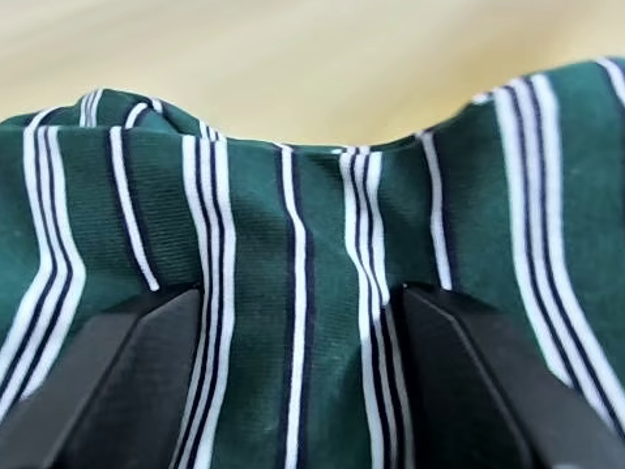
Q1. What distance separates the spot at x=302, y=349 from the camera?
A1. 8.7 centimetres

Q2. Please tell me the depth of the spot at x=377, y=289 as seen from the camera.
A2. 10.0 centimetres

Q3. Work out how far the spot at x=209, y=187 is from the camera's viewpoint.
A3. 10.0 centimetres

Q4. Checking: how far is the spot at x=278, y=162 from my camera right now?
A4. 11.0 centimetres

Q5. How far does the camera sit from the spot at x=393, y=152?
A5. 11.0 centimetres

